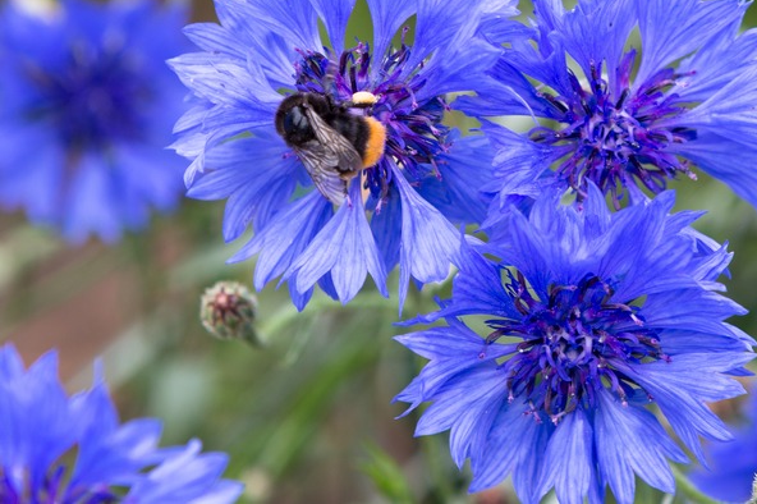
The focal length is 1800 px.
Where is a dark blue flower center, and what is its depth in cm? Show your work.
Position in the image: (572, 344)
Endpoints: (486, 342), (668, 357)
Span in pixels = sqrt((668 - 486)^2 + (357 - 342)^2) = 183 px
True span: about 2.1 cm
Distance = focal length * true span / span in pixels = 1800 * 2.1 / 183 = 20.7 cm
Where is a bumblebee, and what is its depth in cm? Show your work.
Position in the image: (331, 138)
Endpoints: (289, 96), (362, 168)
Span in pixels = sqrt((362 - 289)^2 + (168 - 96)^2) = 103 px
True span: about 1.2 cm
Distance = focal length * true span / span in pixels = 1800 * 1.2 / 103 = 21.0 cm
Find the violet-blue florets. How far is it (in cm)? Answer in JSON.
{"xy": [639, 94], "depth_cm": 21.5}
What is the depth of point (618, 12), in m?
0.204
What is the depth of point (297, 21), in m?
0.208
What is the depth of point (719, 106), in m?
0.205
